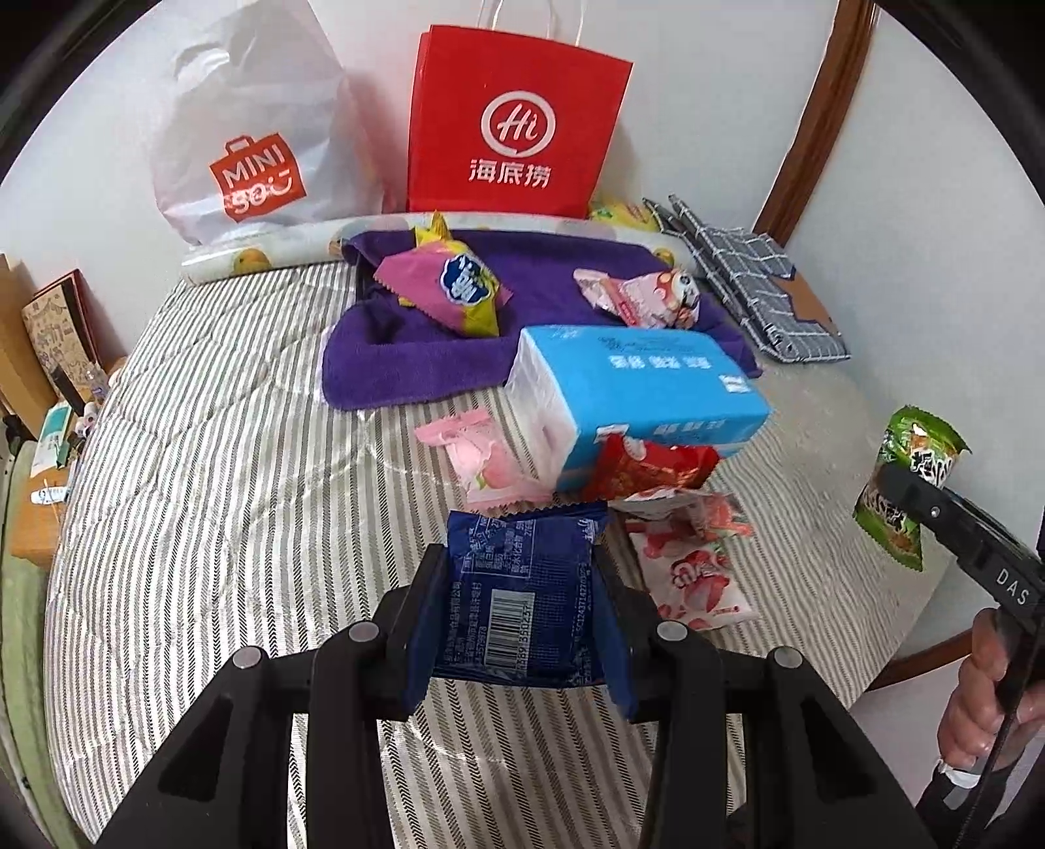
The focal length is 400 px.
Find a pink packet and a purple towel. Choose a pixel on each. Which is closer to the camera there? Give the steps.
Pink packet: at (487, 458), depth: about 19.9 cm
Purple towel: at (418, 363), depth: about 23.2 cm
Compare the depths: 19.9 < 23.2
Closer to the camera: pink packet
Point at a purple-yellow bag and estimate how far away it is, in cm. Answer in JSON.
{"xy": [458, 288], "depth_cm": 24.9}
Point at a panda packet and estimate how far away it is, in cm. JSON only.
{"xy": [644, 298], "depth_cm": 32.8}
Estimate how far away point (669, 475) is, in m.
0.19
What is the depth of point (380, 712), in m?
0.06
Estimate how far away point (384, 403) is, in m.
0.24
